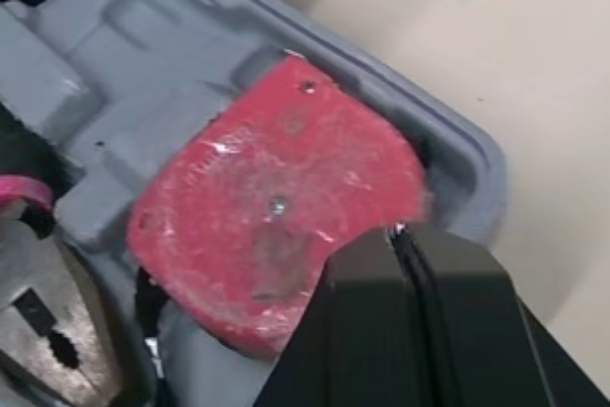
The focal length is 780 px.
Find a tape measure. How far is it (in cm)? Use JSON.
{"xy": [267, 219], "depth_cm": 15.8}
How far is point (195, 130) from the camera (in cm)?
17.8
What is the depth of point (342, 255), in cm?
8.4
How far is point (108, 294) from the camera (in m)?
0.173
